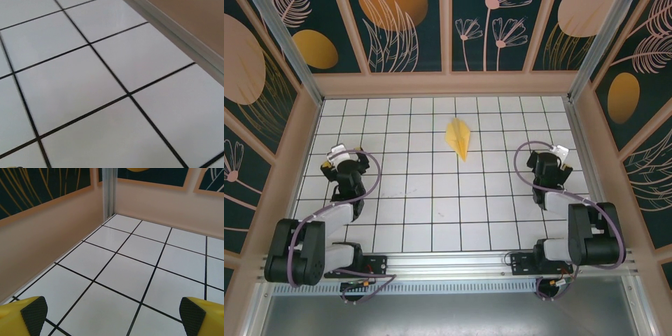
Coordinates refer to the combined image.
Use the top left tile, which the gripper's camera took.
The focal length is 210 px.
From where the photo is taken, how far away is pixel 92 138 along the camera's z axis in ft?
0.650

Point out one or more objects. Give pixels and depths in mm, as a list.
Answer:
- metal rail (206, 58): 259 mm

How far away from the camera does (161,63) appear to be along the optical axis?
25.8 centimetres

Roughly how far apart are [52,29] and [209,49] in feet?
0.715

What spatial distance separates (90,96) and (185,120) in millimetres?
101

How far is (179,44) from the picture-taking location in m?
0.280

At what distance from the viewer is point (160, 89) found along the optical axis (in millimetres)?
232

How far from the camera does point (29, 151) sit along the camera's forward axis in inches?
7.62

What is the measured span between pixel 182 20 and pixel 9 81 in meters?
0.264

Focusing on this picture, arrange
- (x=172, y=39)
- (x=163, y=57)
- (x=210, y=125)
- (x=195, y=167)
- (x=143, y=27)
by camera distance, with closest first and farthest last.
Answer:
(x=195, y=167)
(x=210, y=125)
(x=163, y=57)
(x=172, y=39)
(x=143, y=27)

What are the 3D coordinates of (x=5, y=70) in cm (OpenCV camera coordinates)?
(-13.0, -1.6, 26.9)

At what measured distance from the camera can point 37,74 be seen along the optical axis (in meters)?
0.259

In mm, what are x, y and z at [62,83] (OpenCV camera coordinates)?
(-56, 0, 247)

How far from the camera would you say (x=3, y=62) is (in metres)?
0.279

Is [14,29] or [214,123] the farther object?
[14,29]

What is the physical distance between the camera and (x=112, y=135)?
0.199 m

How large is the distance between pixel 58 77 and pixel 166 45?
0.142 metres

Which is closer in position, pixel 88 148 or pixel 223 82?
pixel 88 148
